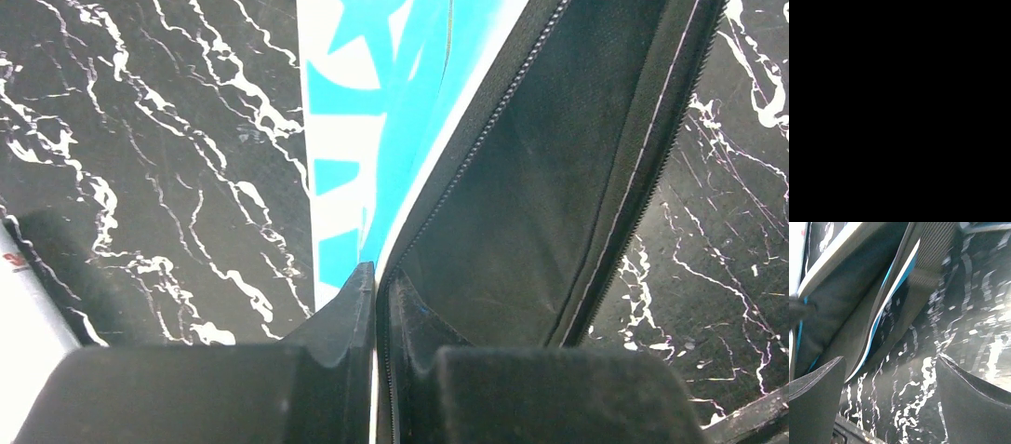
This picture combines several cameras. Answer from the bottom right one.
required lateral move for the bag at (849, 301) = left
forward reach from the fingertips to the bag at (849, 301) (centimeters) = 15
